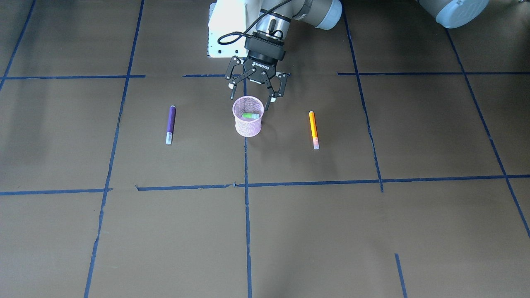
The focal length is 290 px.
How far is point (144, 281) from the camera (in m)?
0.723
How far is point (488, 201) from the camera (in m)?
0.847
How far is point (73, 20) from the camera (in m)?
1.064
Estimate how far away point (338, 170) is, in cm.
86.7
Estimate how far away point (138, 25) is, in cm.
106.8
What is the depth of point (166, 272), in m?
0.732
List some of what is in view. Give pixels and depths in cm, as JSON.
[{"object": "orange highlighter pen", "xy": [314, 132], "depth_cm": 91.1}, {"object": "purple highlighter pen", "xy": [172, 111], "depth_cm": 91.8}]
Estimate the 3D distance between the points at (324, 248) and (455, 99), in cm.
71.2
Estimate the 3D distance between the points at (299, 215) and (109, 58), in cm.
84.1
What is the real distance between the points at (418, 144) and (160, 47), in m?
0.945
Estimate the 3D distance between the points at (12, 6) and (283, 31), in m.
1.107
